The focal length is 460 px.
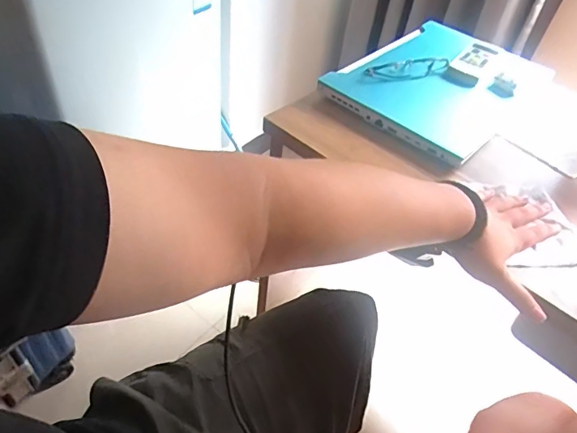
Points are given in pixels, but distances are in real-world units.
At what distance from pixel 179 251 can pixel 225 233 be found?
0.094 feet

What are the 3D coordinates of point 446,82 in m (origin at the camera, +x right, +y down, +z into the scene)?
(0.254, -0.216, 0.747)

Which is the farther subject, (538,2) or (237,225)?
(538,2)

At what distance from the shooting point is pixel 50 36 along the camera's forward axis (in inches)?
40.22

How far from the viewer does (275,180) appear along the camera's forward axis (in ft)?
0.939

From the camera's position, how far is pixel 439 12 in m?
1.631

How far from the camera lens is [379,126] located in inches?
26.34

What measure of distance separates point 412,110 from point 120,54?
855 mm

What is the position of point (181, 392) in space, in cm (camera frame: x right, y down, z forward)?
(-12.6, 20.6, 54.5)

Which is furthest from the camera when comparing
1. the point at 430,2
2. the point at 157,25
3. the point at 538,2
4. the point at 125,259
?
the point at 430,2

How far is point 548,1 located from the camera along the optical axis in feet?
4.308

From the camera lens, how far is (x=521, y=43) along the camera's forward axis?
1.413m

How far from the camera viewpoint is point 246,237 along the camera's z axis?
0.919ft

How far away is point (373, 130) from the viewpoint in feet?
2.199

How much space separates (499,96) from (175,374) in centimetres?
63.0

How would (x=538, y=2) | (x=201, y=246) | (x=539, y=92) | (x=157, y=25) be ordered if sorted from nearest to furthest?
(x=201, y=246) < (x=539, y=92) < (x=157, y=25) < (x=538, y=2)

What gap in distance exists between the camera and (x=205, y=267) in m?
0.274

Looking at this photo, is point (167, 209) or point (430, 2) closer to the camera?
point (167, 209)

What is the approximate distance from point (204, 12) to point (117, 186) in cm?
102.0

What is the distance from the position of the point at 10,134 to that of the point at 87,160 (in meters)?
0.033

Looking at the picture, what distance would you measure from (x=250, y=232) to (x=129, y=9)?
914 mm

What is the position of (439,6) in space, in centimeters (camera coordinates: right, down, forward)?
(53.0, -73.4, 162.4)
